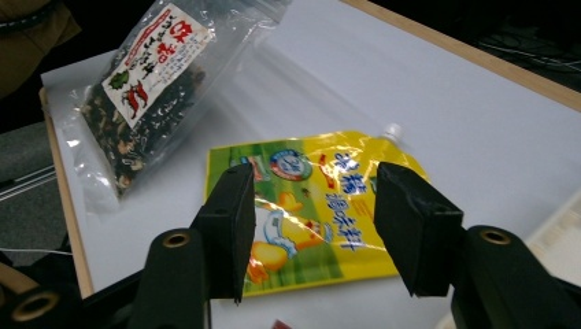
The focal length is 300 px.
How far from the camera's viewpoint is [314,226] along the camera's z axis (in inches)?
9.38

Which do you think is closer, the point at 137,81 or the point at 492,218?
the point at 492,218

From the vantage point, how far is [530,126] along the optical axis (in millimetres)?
326

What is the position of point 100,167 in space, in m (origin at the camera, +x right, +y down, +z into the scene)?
(-0.200, 0.004, 0.313)

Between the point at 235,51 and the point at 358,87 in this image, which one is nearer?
the point at 235,51

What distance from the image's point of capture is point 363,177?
278 millimetres

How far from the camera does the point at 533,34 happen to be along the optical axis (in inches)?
68.22

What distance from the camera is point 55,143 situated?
1.138 ft

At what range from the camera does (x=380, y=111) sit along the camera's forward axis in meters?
0.35

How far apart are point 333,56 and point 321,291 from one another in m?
0.33

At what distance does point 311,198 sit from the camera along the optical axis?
25.9cm

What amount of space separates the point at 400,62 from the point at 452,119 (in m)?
0.13

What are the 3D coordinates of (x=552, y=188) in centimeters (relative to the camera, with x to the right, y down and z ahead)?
(24.4, 2.2, 27.4)

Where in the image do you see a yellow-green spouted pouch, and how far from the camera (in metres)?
(302, 158), 0.294 metres

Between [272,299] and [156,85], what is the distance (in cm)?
23.0

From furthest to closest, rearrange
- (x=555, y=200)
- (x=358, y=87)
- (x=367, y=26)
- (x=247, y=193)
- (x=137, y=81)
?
1. (x=367, y=26)
2. (x=358, y=87)
3. (x=137, y=81)
4. (x=555, y=200)
5. (x=247, y=193)

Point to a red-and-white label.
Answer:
[137,82]

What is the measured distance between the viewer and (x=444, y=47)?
0.46 metres

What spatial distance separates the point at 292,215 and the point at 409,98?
0.23 meters
